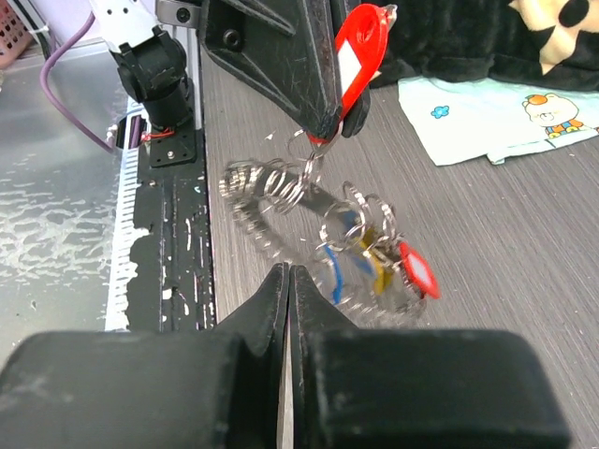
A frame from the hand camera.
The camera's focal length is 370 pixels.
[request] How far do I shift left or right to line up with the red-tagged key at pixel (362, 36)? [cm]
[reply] Around 2.2 centimetres right.
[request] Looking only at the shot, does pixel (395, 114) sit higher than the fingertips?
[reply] Yes.
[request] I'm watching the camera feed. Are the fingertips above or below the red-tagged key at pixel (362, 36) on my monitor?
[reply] In the image, the fingertips are below the red-tagged key at pixel (362, 36).
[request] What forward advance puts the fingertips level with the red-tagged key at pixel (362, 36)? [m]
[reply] Around 0.030 metres forward.
